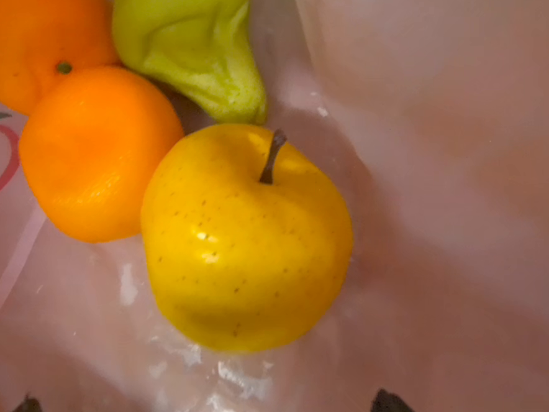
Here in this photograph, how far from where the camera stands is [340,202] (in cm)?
15.4

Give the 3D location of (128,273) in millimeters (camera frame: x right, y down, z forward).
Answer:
(-73, 31, 200)

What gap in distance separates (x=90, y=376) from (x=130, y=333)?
0.086 ft

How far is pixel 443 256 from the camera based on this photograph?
193 millimetres

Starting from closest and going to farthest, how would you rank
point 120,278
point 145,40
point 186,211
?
point 186,211 → point 145,40 → point 120,278

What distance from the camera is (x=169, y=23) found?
0.555 ft

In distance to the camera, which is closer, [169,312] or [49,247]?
[169,312]

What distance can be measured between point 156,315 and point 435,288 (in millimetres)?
123

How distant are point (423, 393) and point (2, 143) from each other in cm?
23.0

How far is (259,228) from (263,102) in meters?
0.080

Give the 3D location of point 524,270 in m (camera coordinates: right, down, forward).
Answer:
(0.099, 0.023, 0.189)

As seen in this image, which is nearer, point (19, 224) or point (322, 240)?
point (322, 240)

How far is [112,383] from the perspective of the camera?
0.188 m

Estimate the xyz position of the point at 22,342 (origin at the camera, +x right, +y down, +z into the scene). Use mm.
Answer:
(-127, 64, 195)

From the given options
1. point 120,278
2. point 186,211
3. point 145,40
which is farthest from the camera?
point 120,278

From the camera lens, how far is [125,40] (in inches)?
6.80

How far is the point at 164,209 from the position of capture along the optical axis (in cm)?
13.6

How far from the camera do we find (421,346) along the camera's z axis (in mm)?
184

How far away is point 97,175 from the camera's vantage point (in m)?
0.159

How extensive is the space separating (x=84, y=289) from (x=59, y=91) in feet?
0.302

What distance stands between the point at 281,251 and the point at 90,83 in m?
0.108

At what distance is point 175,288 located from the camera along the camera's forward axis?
13.5 centimetres

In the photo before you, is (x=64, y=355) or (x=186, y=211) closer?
(x=186, y=211)
